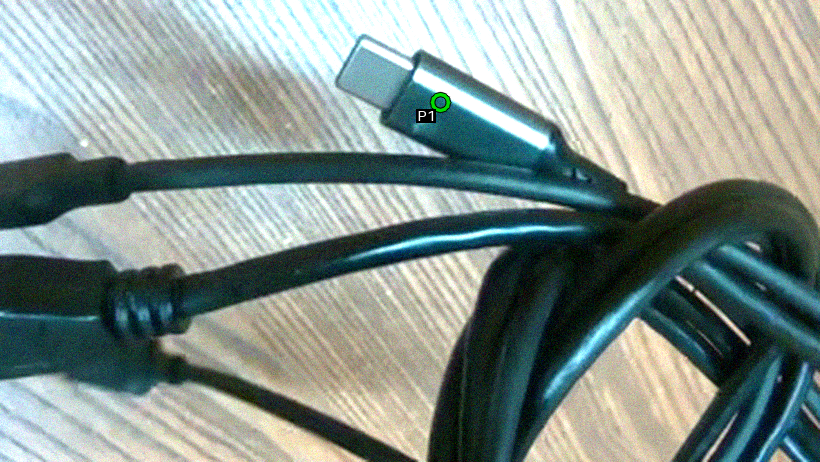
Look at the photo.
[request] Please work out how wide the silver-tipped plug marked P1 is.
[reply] 0.011 meters
